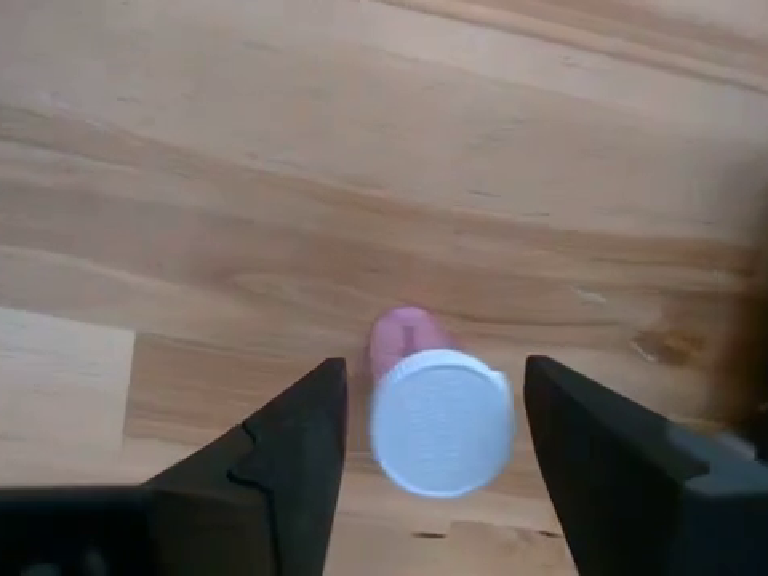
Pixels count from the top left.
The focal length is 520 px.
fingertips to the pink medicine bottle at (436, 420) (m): 0.02
